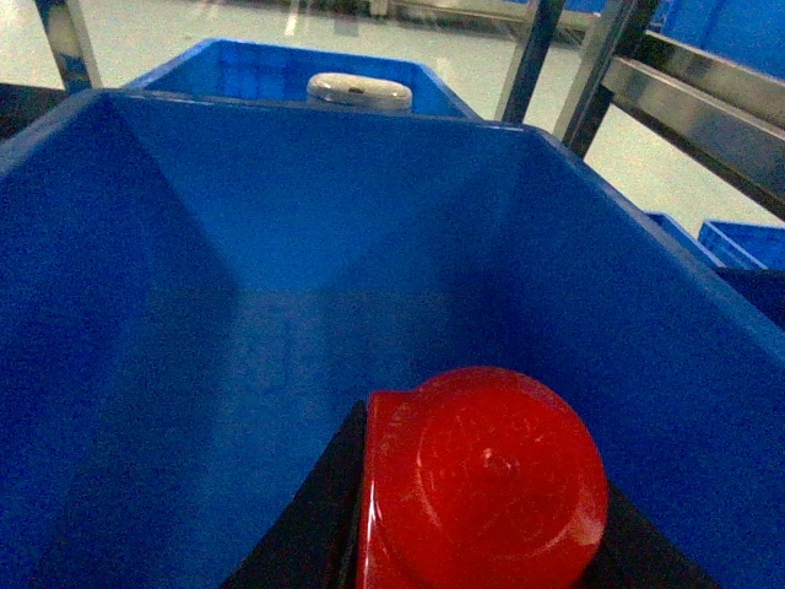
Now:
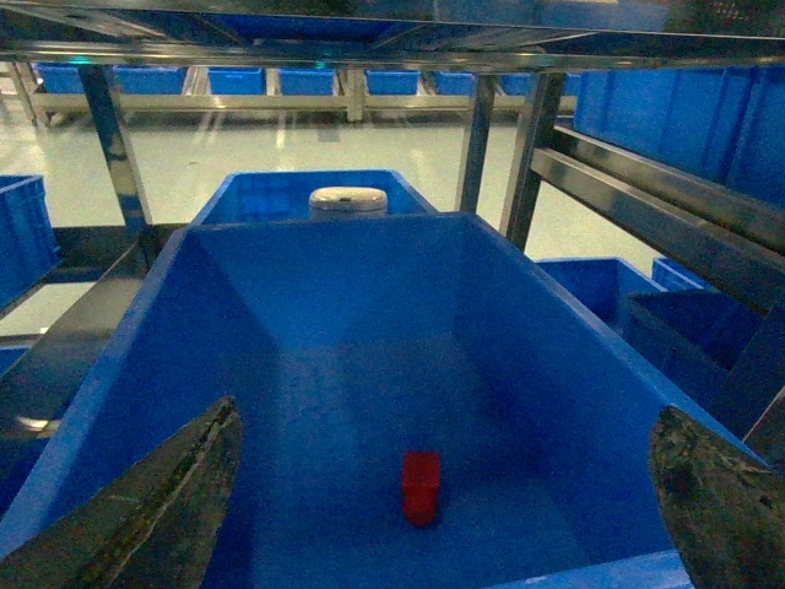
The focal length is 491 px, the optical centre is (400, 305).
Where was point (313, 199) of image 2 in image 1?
[313, 84]
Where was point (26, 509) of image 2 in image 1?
out of view
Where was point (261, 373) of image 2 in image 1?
[208, 322]
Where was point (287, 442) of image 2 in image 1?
[227, 441]
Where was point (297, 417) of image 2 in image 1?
[248, 401]
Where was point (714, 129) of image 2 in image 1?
out of view
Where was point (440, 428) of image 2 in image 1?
hidden
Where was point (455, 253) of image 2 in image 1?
[507, 183]
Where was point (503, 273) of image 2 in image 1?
[593, 225]
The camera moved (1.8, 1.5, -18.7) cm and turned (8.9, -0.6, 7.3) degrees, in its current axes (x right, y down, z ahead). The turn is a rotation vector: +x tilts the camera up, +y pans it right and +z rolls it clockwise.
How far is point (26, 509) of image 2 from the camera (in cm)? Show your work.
In image 1: out of view, so can't triangulate
Estimated depth ≈ 21.4 cm
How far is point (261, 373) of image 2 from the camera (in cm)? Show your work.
In image 1: (208, 322)
Lens distortion: small
Corrected for the turn = (208, 322) rotated by (-8.9, 0.6, -7.3) degrees = (219, 424)
Shift in y = 424 − 373 = 51 px
Pixels from centre = 424 − 305 = 119 px
Depth = (focal length × move down − pixels from centre × move ahead) ÷ shift = (491 × 1.5 − 119 × (-18.7)) ÷ 51 = (736.5 − (-2225.3)) ÷ 51 = 2961.8 ÷ 51 = 58.1 cm
